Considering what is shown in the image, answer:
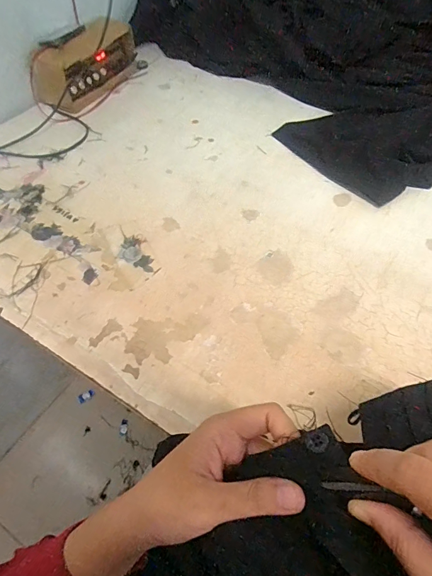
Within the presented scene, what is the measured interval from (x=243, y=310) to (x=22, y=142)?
443 mm

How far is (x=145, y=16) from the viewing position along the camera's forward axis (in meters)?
0.708

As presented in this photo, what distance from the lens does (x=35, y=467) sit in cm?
107.3

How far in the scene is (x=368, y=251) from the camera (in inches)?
17.80

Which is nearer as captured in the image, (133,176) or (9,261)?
(9,261)

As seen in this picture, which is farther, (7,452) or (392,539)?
(7,452)

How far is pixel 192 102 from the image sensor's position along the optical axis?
644 millimetres

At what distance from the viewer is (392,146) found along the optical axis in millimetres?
532

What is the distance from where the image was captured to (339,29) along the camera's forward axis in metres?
0.596

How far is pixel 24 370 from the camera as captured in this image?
91.3 cm

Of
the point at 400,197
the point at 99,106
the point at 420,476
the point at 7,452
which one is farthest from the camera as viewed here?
the point at 7,452

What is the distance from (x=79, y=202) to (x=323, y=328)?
1.167ft

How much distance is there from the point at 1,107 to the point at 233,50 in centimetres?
42.7

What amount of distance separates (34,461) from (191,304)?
38.11 inches

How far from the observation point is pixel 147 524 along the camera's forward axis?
0.671 ft

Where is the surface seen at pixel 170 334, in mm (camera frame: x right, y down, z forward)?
(-48, 49, 383)

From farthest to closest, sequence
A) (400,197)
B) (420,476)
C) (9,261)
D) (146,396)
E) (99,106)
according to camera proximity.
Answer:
(99,106) → (400,197) → (9,261) → (146,396) → (420,476)

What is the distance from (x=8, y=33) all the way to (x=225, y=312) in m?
0.560

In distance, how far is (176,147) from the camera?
57.0cm

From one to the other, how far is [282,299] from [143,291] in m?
0.158

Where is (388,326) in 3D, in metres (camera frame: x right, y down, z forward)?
(0.185, 0.041, 0.390)

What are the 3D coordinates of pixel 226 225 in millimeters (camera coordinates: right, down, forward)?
(14, -81, 477)

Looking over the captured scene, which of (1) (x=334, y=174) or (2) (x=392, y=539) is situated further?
(1) (x=334, y=174)
